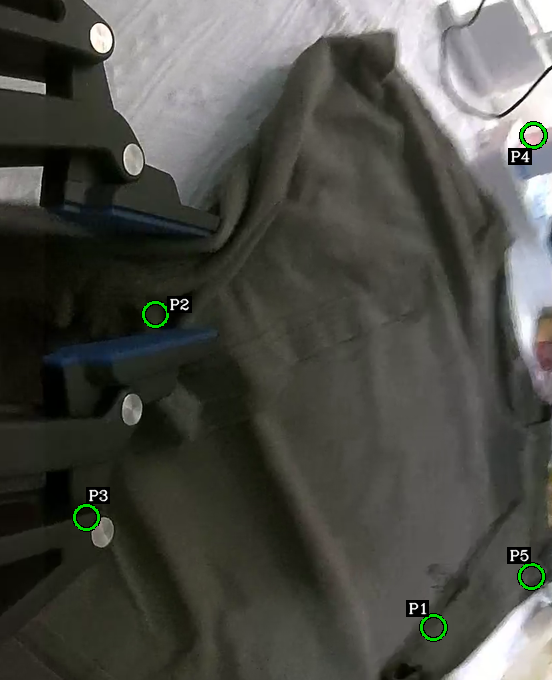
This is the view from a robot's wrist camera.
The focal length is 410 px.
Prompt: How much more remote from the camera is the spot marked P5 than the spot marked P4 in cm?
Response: 4.9

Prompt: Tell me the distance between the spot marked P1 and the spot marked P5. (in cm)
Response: 15.6

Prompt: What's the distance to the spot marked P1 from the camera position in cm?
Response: 24.3

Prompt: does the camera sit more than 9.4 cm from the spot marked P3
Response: No

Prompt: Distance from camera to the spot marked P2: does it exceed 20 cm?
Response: No

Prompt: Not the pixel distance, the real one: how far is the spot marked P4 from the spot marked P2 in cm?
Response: 32.4

